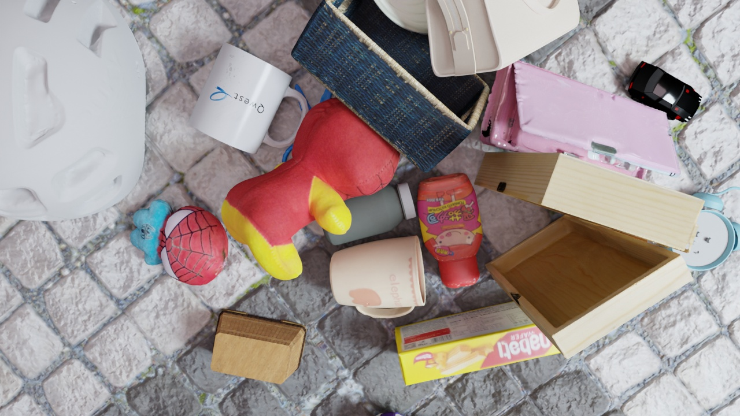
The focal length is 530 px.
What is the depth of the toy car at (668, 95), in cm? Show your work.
Opposite edges: (631, 75), (696, 111)
Actual span ≈ 8.7 cm
Apparent span = √((696 − 631)² + (111 − 75)²) = 74 px
Depth = focal length × actual span / apparent span = 530 × 8.7 / 74 = 62.3 cm
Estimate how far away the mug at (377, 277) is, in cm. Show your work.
Opposite edges: (329, 276), (424, 276)
Actual span ≈ 11.4 cm
Apparent span = 424 − 329 = 95 px
Depth = focal length × actual span / apparent span = 530 × 11.4 / 95 = 63.6 cm
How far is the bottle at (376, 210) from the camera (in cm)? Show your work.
Opposite edges: (324, 231), (413, 200)
Actual span ≈ 11.1 cm
Apparent span = √((413 − 324)² + (231 − 200)²) = 94 px
Depth = focal length × actual span / apparent span = 530 × 11.1 / 94 = 62.6 cm
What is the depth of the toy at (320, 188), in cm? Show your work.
Opposite edges: (250, 250), (372, 128)
Actual span ≈ 18.6 cm
Apparent span = √((372 − 250)² + (250 − 128)²) = 173 px
Depth = focal length × actual span / apparent span = 530 × 18.6 / 173 = 57.0 cm
